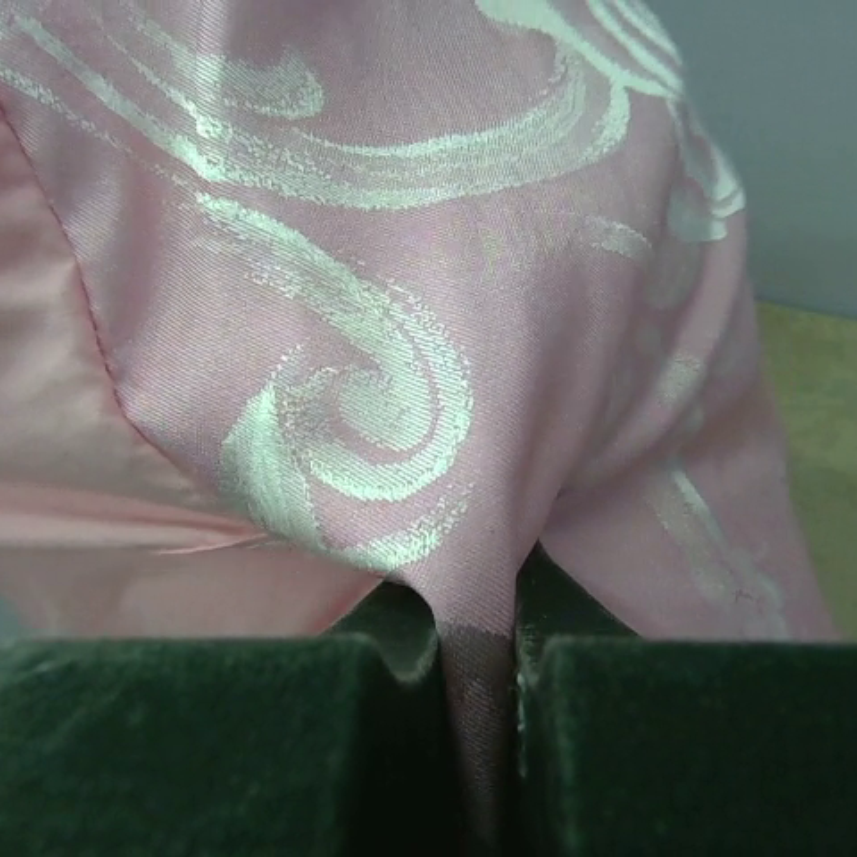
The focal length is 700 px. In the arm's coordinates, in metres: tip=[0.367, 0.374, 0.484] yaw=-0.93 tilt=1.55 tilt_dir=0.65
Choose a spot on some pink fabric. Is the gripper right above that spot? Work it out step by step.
Pink fabric: pixel (302, 295)
Where the gripper would land: (481, 512)
Offset right in the image ≈ 0.003 m
Offset up in the image ≈ 0.000 m
Image right, in the arm's axes = (cos(yaw), sin(yaw)) = (cos(-0.93), sin(-0.93)) = (0.598, -0.802)
Image up, in the arm's axes = (-sin(yaw), cos(yaw)) = (0.802, 0.598)
Move = offset right × image right + offset up × image up = 0.003 × (0.598, -0.802) + 0.000 × (0.802, 0.598) = (0.002, -0.002) m
Goal = tip + move = (0.367, 0.374) + (0.002, -0.002) = (0.369, 0.372) m
Distance to move = √(0.002² + (-0.002)²) = 0.003 m
Lined up (within 0.02 m)? 0.003 < 0.02, so yes
